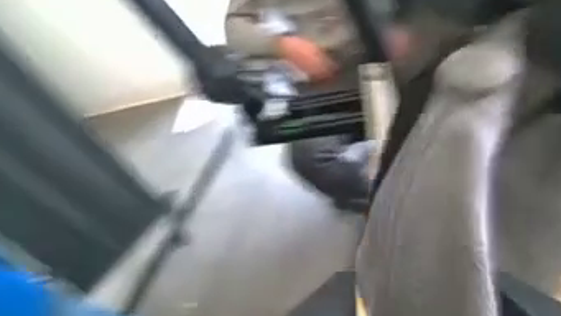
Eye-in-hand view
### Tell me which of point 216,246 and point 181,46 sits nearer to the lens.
Going with point 181,46.

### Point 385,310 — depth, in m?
Looks like 0.10 meters.

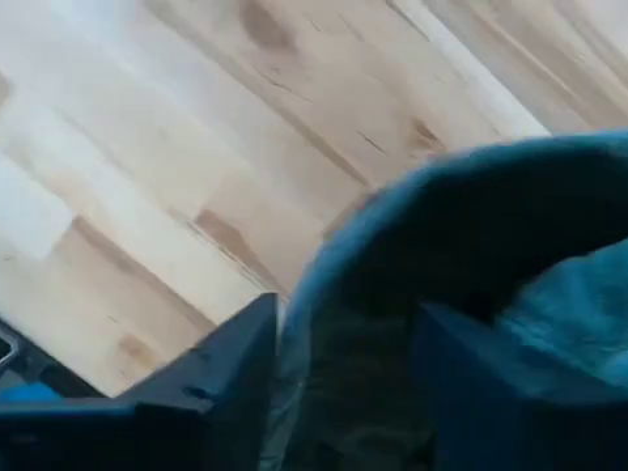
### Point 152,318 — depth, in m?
Looks like 0.27 meters.

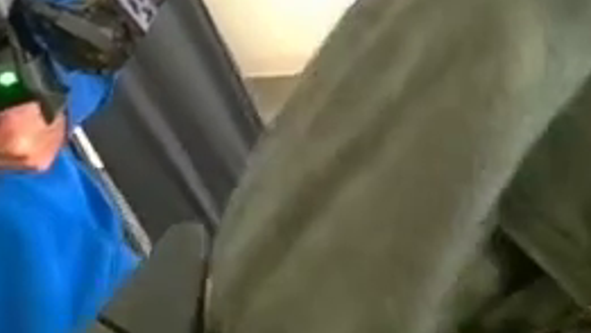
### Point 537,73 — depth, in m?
Looks like 0.07 meters.

